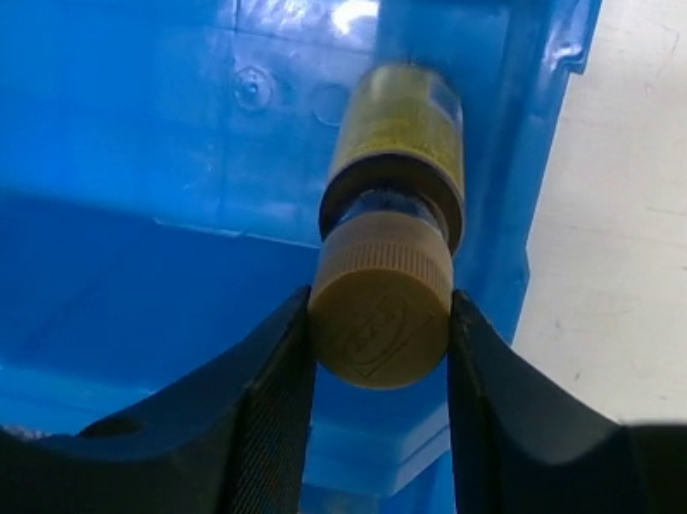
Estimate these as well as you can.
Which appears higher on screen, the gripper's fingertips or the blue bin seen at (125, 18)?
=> The blue bin seen at (125, 18)
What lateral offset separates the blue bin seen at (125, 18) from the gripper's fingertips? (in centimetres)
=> 10.4 centimeters to the left
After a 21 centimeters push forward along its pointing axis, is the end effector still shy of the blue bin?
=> No
